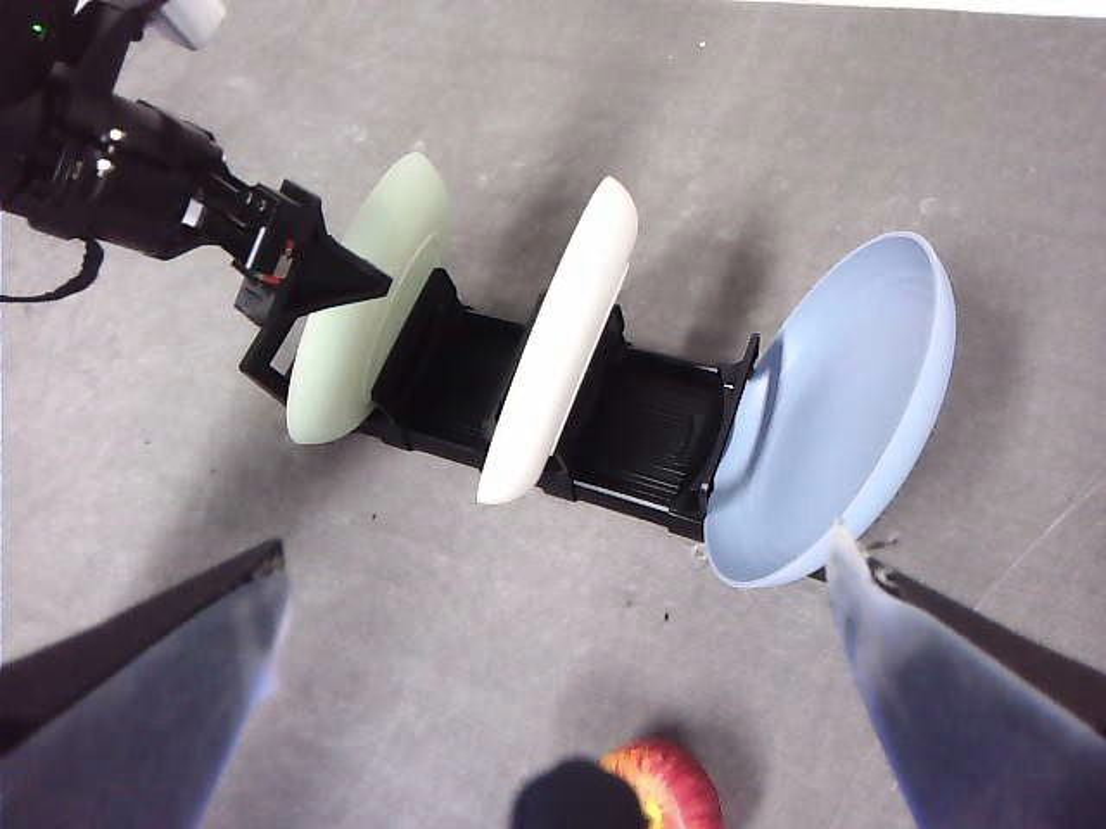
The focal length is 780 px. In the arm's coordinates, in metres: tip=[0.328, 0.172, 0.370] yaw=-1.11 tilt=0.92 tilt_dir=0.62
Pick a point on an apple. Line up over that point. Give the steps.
Apple: pixel (678, 795)
Where the gripper would land: (685, 763)
Gap right in the image ≈ -0.004 m
Gap up in the image ≈ -0.013 m
Image right, in the arm's axes = (cos(yaw), sin(yaw)) = (cos(-1.11), sin(-1.11)) = (0.445, -0.896)
Image up, in the arm's axes = (-sin(yaw), cos(yaw)) = (0.896, 0.445)
Move = gap right * image right + gap up * image up = -0.004 * (0.445, -0.896) + (-0.013) * (0.896, 0.445) = (-0.013, -0.002) m
Target = tip + move = (0.328, 0.172) + (-0.013, -0.002) = (0.315, 0.170) m
Distance to move = sqrt((-0.013)^2 + (-0.002)^2) = 0.013 m
Already lined up (within 0.02 m)? 0.013 < 0.02, so yes
